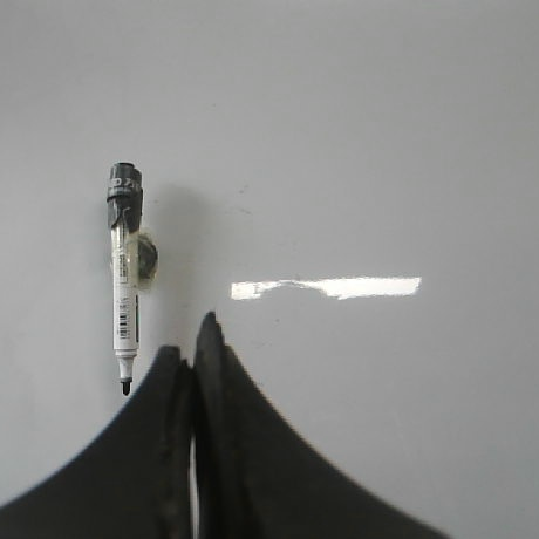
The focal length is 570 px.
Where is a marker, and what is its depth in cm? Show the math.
Pixel: (124, 184)
Opposite edges: (124, 163), (124, 394)
Size in the image = 394 − 163 = 231 px
Actual size ≈ 14.0 cm
Distance = focal length × actual size / size in the image = 570 × 14.0 / 231 = 34.5 cm
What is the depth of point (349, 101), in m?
0.385
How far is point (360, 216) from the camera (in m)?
0.373
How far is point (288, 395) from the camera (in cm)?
35.7
